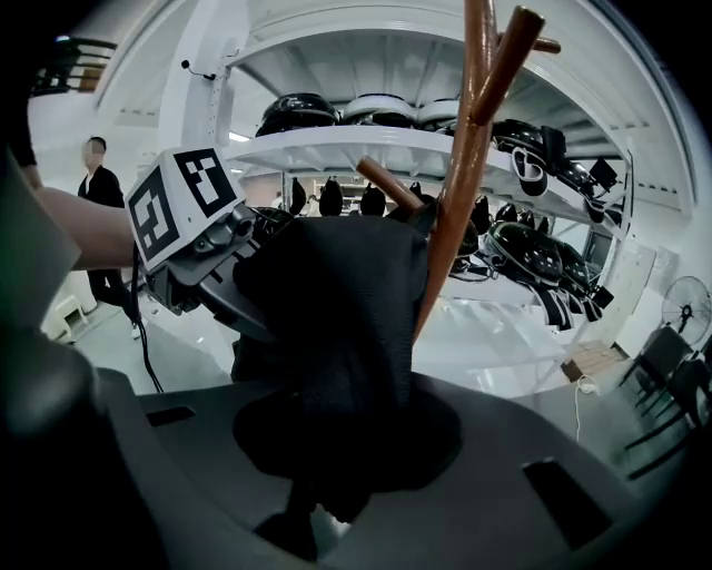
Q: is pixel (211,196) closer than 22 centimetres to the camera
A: yes
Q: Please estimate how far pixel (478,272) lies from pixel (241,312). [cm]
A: approx. 71.9 centimetres
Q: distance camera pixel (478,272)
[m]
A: approx. 0.563 metres
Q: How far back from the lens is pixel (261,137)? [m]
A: approx. 0.384 metres
